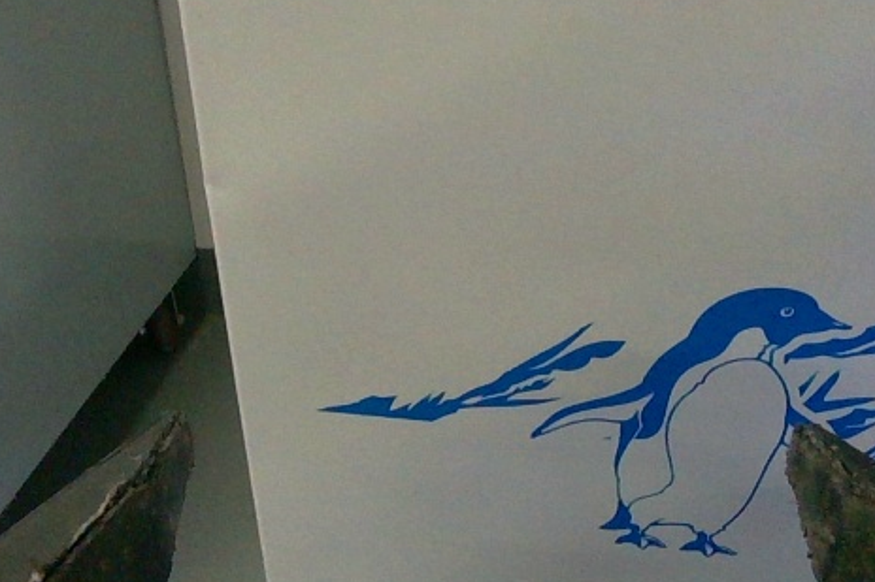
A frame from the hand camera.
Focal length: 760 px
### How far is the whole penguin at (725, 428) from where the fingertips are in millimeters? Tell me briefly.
Close to 206 mm.

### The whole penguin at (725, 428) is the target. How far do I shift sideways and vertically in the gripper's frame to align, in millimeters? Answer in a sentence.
Move the gripper 103 mm to the right and 114 mm down.

